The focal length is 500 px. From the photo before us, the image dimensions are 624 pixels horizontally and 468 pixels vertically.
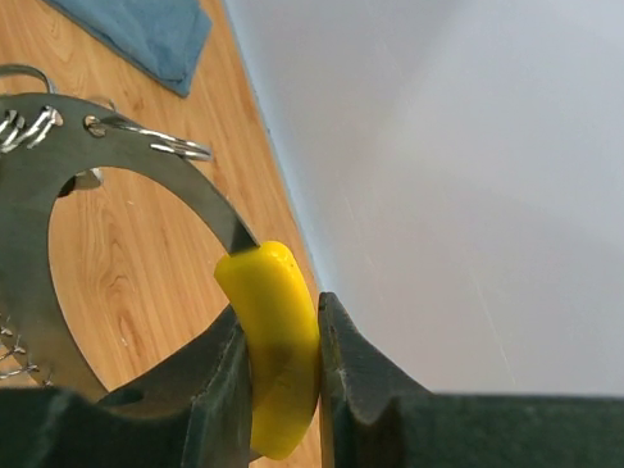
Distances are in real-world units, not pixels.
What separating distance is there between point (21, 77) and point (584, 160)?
656mm

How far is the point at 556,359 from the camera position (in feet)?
2.089

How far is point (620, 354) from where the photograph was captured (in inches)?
23.39

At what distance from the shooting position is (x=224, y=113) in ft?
2.571

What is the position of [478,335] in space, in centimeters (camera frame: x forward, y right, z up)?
(69.3, 23.2, -14.1)

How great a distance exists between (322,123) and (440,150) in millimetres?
206

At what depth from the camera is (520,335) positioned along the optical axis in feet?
2.168

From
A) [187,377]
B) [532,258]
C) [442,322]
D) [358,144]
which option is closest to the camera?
[187,377]

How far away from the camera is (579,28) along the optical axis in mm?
594

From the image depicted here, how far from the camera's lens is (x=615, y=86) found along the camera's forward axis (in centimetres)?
57.8

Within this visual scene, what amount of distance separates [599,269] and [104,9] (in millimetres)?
702

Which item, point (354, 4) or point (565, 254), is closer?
point (565, 254)

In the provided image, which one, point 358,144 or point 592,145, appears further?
point 358,144

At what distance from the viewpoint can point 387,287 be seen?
0.769 m

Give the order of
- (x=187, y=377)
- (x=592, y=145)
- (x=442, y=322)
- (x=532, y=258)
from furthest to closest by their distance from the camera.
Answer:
(x=442, y=322) → (x=532, y=258) → (x=592, y=145) → (x=187, y=377)

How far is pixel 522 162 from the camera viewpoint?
0.644m

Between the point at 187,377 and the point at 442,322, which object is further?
the point at 442,322

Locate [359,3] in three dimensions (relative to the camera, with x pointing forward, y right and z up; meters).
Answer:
(0.758, 0.072, 0.350)

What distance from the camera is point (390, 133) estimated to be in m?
0.747

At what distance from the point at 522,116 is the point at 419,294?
0.283m

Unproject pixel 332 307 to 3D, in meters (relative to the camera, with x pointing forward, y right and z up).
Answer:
(0.127, 0.005, -0.019)

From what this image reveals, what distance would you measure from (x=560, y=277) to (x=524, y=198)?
0.110 m

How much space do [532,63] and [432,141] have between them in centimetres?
15.9
